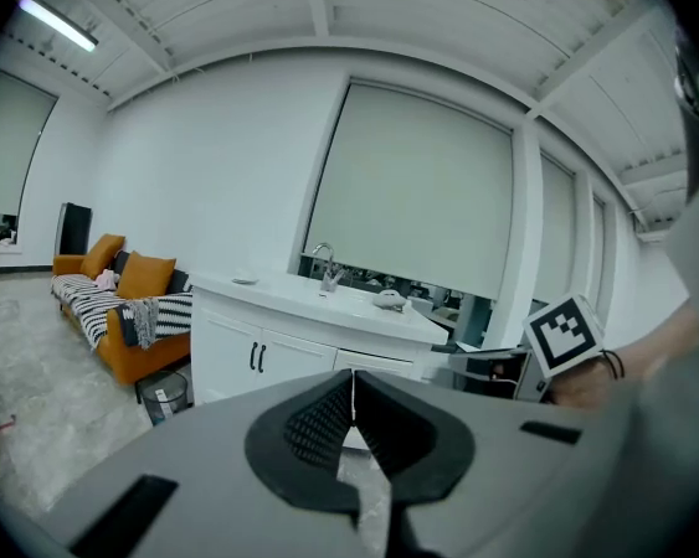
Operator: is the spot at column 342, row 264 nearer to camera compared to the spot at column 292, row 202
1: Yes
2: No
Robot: 2
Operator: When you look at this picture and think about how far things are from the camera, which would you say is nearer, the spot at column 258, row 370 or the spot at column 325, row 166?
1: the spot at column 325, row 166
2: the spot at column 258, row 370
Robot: 2
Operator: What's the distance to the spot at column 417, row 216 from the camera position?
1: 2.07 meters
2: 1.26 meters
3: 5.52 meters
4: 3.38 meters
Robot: 2
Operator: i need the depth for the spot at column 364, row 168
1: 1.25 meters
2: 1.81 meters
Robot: 1
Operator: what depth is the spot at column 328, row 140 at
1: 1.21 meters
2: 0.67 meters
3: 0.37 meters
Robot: 1
